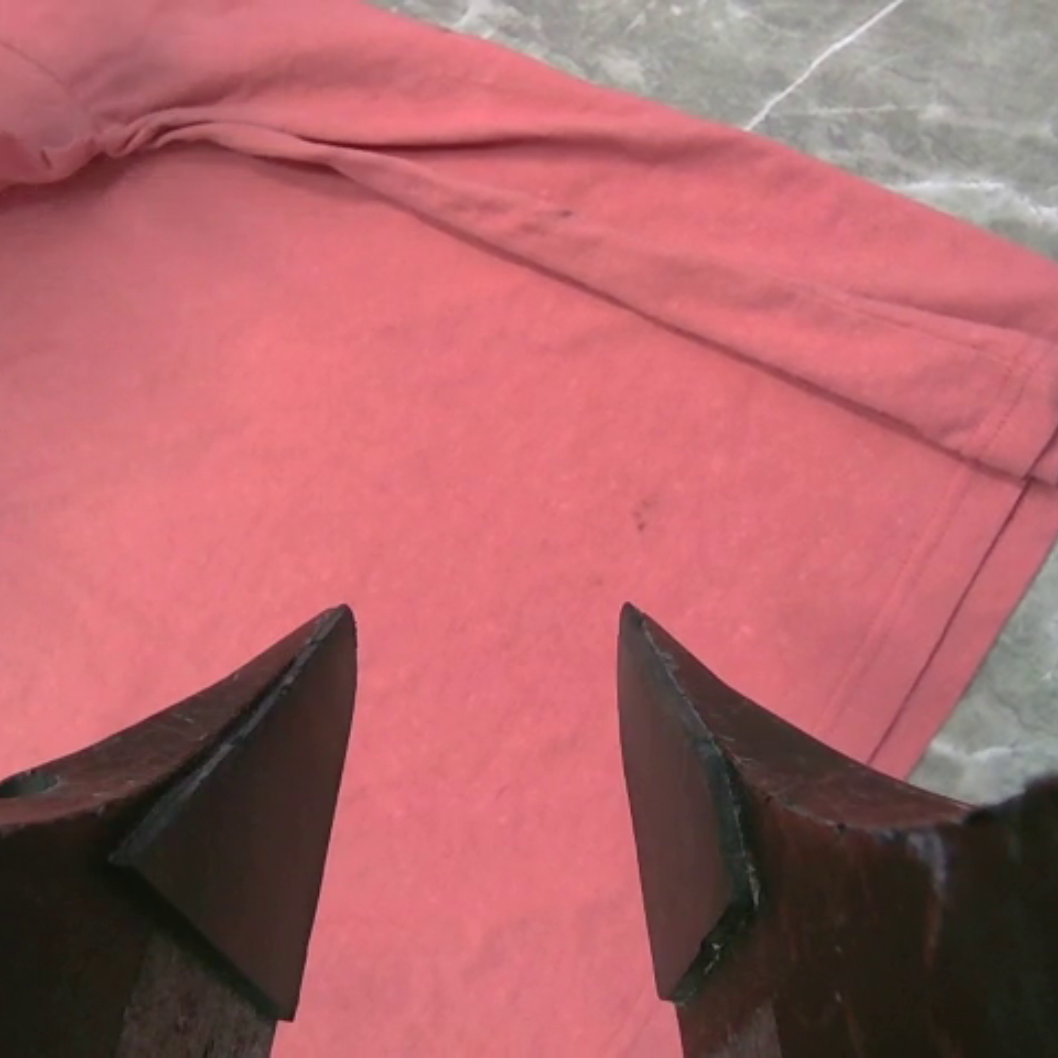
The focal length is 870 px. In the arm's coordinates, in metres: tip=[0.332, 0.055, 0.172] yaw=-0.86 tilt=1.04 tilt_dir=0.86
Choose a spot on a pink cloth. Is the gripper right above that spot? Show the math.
Pink cloth: pixel (455, 340)
Spot straight below the gripper: (613, 641)
Offset right in the image: about -0.059 m
Offset up in the image: about 0.114 m
Image right, in the arm's axes = (cos(yaw), sin(yaw)) = (cos(-0.86), sin(-0.86)) = (0.652, -0.758)
Image up, in the arm's axes = (-sin(yaw), cos(yaw)) = (0.758, 0.652)
Move = offset right * image right + offset up * image up = -0.059 * (0.652, -0.758) + 0.114 * (0.758, 0.652) = (0.048, 0.119) m
New position = tip + move = (0.332, 0.055) + (0.048, 0.119) = (0.380, 0.174) m
Length of the move = sqrt(0.048^2 + 0.119^2) = 0.128 m
Lined up (within 0.02 m)? 0.128 >= 0.02, so no
